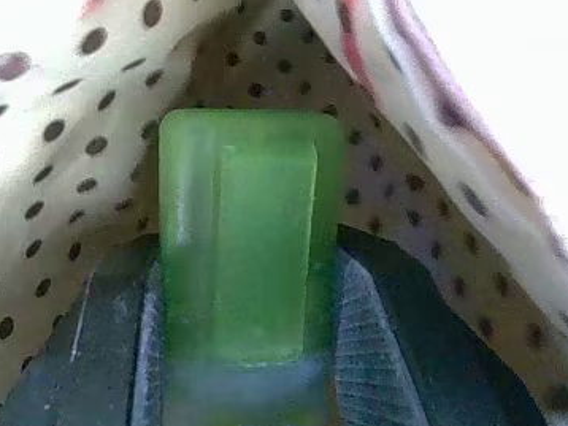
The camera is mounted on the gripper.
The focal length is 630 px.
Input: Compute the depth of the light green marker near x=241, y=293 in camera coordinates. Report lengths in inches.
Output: Somewhere near 3.4 inches.
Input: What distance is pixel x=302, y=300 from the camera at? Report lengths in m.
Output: Maybe 0.088 meters.
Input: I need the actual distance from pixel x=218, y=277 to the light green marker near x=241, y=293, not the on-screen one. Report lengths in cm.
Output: About 0.4 centimeters, straight-line.
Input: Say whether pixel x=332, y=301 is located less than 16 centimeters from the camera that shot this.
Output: yep
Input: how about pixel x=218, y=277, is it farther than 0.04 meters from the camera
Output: yep
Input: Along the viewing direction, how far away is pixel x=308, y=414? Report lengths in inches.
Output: Close to 3.7 inches.
